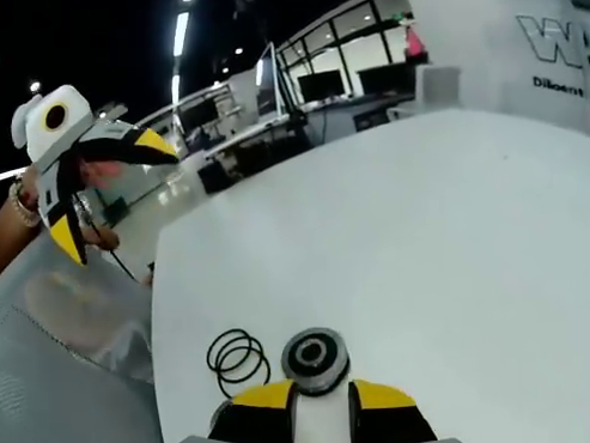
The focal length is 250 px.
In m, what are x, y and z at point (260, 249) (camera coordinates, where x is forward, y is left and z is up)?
(0.301, 0.042, -0.033)

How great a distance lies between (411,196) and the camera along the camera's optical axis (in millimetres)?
301

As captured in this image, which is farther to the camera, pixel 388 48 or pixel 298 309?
pixel 388 48

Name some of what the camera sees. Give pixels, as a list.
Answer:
- rings (237, 358)

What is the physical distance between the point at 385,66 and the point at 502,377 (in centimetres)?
341.4

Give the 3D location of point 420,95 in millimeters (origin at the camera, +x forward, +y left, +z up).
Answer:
(1292, -740, 816)

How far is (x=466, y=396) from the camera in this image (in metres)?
0.089

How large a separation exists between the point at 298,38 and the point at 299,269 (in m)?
4.917

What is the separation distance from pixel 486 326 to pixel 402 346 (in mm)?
61

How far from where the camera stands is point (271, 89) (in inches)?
27.52

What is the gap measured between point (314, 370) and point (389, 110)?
1880 mm

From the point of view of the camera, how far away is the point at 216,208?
51.4 cm

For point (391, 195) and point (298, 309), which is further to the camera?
point (391, 195)

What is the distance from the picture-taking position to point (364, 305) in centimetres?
17.8

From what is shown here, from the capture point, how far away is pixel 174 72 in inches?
138.73

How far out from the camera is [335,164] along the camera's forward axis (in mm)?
508

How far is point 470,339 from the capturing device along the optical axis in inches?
4.67

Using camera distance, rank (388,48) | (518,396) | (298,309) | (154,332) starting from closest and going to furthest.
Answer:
(518,396) → (298,309) → (154,332) → (388,48)
